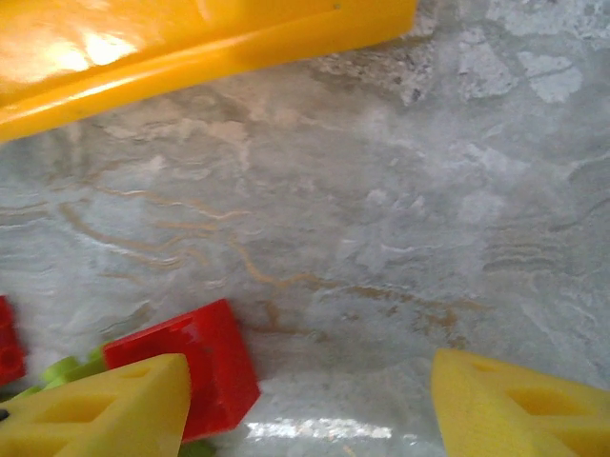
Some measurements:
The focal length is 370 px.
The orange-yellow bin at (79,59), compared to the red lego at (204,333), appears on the left side in the image.
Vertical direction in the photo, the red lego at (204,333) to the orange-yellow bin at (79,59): up.
